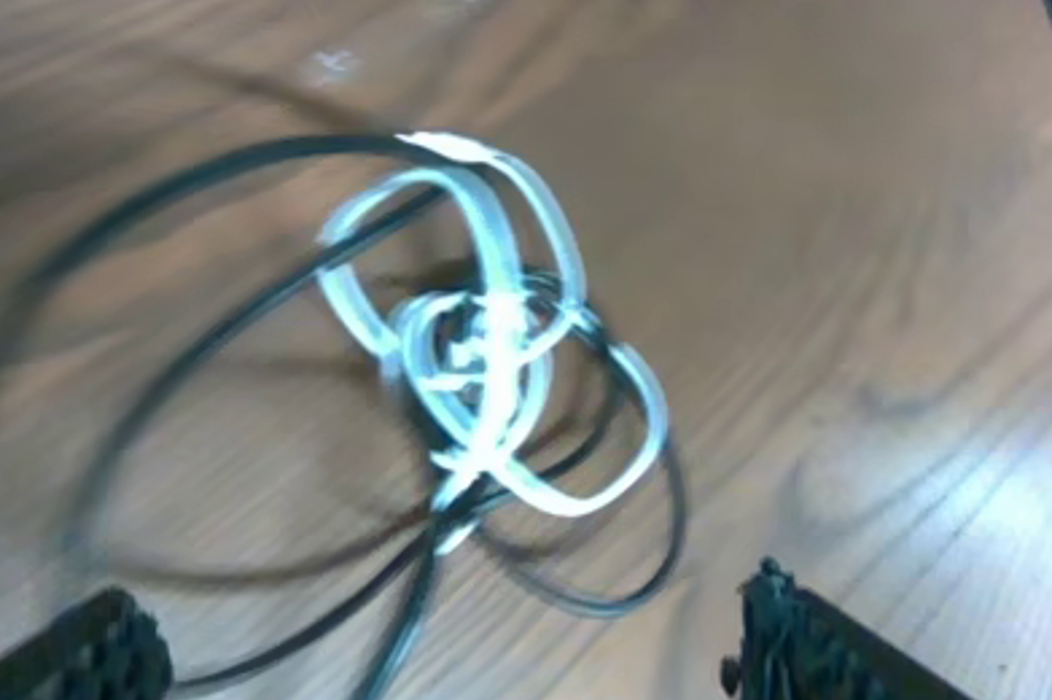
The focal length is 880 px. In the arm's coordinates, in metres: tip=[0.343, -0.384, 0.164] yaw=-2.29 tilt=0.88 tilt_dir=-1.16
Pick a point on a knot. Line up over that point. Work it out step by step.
Knot: pixel (461, 343)
Spot straight below the gripper: (174, 624)
Offset right in the image ≈ 0.077 m
Offset up in the image ≈ 0.086 m
Image right, in the arm's axes = (cos(yaw), sin(yaw)) = (cos(-2.29), sin(-2.29)) = (-0.659, -0.752)
Image up, in the arm's axes = (-sin(yaw), cos(yaw)) = (0.752, -0.659)
Move = offset right · image right + offset up · image up = 0.077 · (-0.659, -0.752) + 0.086 · (0.752, -0.659) = (0.014, -0.115) m
Goal = tip + move = (0.343, -0.384) + (0.014, -0.115) = (0.357, -0.499) m
Length of the move = √(0.014² + (-0.115)²) = 0.116 m
Lined up before moving (within 0.02 m)? 0.116 ≥ 0.02, so no
